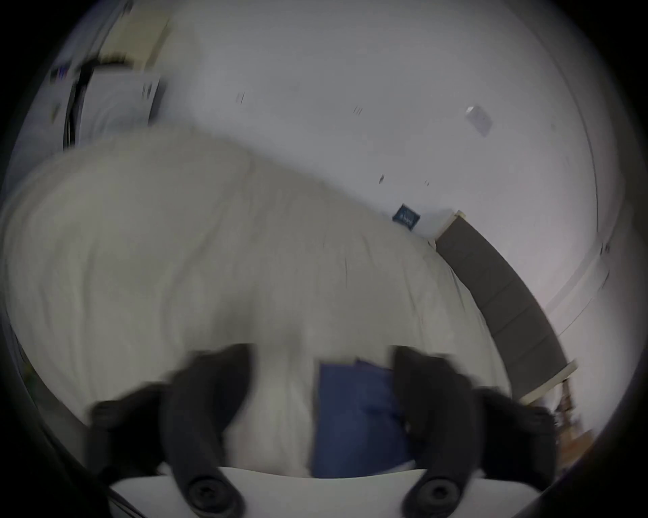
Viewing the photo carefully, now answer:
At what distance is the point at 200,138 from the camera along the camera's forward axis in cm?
66.3

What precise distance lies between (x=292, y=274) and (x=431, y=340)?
1.332 ft

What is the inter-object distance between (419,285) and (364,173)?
2.500ft

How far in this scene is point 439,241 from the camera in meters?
1.181

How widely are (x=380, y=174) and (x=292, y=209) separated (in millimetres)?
773

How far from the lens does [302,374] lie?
0.235m

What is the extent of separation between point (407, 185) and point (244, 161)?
37.72 inches

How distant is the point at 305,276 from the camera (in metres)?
0.375

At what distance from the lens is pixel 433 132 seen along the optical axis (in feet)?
2.857

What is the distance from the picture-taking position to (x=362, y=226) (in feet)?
2.406

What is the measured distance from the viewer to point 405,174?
105.6 cm

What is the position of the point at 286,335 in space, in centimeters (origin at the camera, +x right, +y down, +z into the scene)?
(-5.6, 11.1, 26.7)

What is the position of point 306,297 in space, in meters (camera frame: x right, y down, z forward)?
(-0.031, 0.067, 0.340)

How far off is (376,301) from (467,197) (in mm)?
1269

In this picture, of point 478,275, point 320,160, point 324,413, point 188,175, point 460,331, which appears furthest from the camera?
point 320,160

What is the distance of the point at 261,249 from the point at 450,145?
4.200 ft

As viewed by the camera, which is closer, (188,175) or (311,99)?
(188,175)

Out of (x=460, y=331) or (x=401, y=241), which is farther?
(x=401, y=241)

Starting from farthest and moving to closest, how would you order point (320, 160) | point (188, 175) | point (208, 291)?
point (320, 160)
point (188, 175)
point (208, 291)

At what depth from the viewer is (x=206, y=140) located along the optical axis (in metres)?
0.678

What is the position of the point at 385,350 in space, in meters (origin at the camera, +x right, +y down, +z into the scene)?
(0.123, 0.181, 0.345)

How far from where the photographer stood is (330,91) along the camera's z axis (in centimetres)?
77.3

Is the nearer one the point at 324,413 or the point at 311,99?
the point at 324,413
